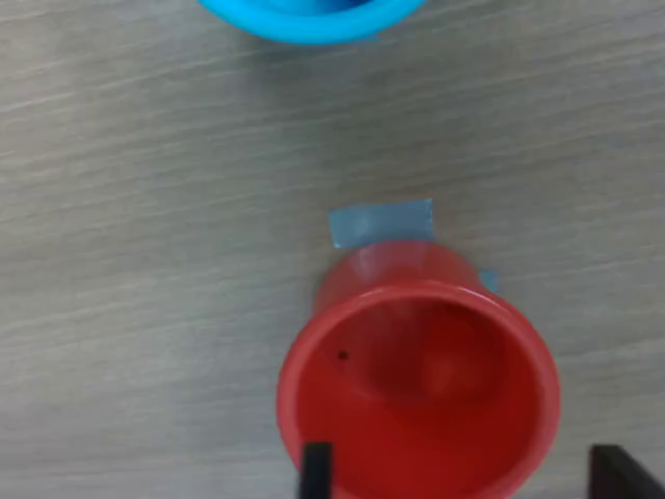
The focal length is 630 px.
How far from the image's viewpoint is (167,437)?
1.013 feet

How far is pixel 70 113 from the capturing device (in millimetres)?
259

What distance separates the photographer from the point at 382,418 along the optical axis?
0.271 m

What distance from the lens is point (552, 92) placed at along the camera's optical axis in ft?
0.824

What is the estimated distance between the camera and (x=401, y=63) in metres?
0.249

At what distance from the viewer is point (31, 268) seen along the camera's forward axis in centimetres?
28.2

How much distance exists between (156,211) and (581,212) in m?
0.179

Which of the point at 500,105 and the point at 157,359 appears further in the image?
the point at 157,359

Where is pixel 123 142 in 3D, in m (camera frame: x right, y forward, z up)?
(-0.085, 0.262, 0.045)

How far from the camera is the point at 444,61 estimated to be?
248mm

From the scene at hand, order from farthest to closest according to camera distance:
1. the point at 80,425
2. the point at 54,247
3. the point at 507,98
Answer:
1. the point at 80,425
2. the point at 54,247
3. the point at 507,98

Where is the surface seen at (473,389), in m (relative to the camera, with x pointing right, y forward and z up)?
(0.060, 0.270, -0.058)

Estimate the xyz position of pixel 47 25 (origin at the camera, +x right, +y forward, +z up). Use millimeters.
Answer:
(-110, 248, 87)

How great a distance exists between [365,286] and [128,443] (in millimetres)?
172

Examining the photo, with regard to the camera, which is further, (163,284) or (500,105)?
(163,284)

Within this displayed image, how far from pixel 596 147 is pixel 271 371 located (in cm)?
17.1

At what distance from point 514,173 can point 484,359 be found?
0.079 m

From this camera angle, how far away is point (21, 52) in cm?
25.2

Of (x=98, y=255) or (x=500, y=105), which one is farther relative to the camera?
(x=98, y=255)

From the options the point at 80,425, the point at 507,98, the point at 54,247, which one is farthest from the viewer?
the point at 80,425

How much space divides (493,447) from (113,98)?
199 mm

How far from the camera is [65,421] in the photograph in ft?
1.009

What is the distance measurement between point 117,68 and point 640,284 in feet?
0.772
